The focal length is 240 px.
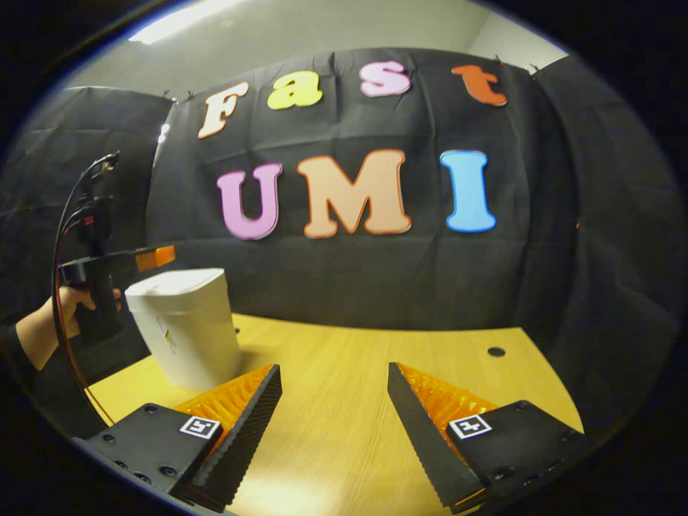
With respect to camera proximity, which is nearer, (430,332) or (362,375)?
(362,375)

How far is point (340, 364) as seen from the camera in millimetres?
548

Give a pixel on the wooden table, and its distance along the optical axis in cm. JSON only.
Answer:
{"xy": [353, 408], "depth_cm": 38.0}

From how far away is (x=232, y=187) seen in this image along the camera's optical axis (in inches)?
33.88

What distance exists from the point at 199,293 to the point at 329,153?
649 millimetres

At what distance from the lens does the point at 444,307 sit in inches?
29.59

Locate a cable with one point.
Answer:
(57, 245)

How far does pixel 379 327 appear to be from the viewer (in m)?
0.807

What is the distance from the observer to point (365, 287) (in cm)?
79.9

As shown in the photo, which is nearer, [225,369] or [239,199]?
[225,369]

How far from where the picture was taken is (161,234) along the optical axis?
921 millimetres

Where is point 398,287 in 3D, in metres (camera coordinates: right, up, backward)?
(0.180, -0.104, -0.776)

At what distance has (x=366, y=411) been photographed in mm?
370

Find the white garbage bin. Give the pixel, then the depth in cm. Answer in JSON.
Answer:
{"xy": [187, 331], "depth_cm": 36.5}

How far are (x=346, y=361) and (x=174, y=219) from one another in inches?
39.18

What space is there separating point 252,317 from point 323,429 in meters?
0.645

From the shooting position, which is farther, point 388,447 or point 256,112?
point 256,112

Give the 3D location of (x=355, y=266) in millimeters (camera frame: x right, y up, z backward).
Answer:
(39, -30, -797)

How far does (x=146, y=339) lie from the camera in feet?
1.170

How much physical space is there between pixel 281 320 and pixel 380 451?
697 millimetres
